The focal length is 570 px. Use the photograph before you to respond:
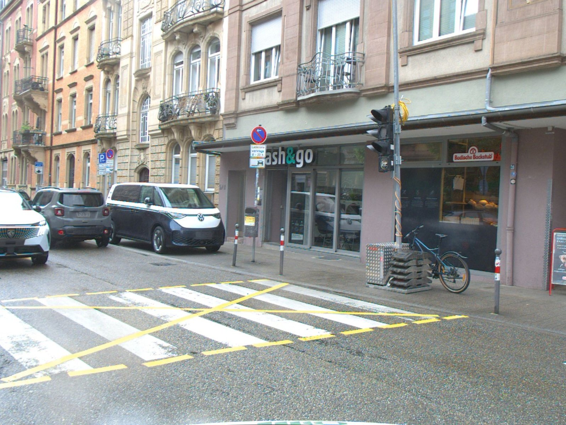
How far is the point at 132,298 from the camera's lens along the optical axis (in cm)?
904

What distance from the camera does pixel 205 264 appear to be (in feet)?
44.9

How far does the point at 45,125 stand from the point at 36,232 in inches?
1178

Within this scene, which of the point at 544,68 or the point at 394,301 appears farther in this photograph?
the point at 544,68

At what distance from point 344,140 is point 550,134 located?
5134 millimetres

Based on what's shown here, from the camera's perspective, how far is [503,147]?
38.0 ft

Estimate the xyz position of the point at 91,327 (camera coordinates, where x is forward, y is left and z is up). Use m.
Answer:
(6.82, 2.29, -1.32)

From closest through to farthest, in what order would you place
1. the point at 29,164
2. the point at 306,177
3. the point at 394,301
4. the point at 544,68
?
the point at 394,301
the point at 544,68
the point at 306,177
the point at 29,164

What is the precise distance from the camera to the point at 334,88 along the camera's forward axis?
16.2 m

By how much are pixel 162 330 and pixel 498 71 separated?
340 inches

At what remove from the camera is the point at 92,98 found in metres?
31.4

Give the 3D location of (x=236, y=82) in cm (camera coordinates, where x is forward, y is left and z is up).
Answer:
(1963, 162, 426)

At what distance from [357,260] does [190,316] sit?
7.70 m

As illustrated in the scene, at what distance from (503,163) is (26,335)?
923cm

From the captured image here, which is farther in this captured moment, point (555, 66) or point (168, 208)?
point (168, 208)

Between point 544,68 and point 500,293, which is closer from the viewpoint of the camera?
point 500,293

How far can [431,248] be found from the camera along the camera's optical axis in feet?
35.3

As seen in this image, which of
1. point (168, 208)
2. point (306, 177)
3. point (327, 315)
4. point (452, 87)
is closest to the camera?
point (327, 315)

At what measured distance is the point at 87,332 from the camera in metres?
6.61

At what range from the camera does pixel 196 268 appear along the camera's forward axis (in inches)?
511

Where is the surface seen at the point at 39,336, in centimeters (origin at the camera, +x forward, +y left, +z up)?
(638, 274, -133)

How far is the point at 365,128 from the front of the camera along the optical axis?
42.6 ft

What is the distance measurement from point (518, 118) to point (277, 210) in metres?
9.45
